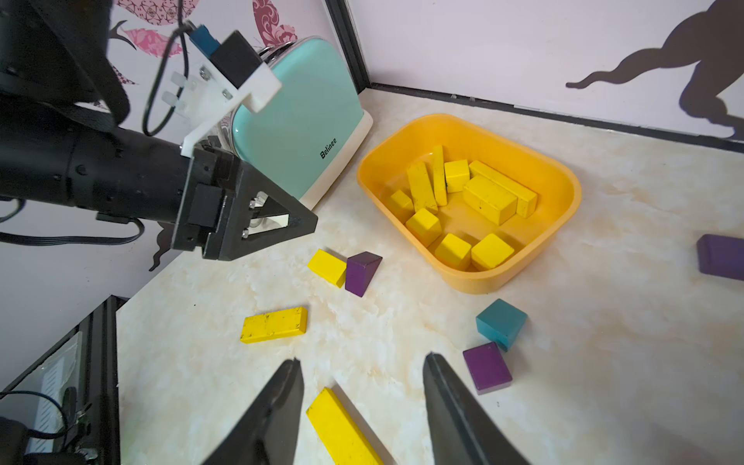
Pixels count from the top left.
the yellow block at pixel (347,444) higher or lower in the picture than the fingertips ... lower
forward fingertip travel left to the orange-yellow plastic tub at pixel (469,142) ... 30.6 cm
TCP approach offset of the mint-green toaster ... 35.1 cm
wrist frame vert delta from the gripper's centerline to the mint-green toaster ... up 1.6 cm
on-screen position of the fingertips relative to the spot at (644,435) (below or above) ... above
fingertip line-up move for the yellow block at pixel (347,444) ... left 1.5 cm, then down 18.5 cm
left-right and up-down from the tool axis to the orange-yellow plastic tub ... right 14.4 cm, then up 2.1 cm
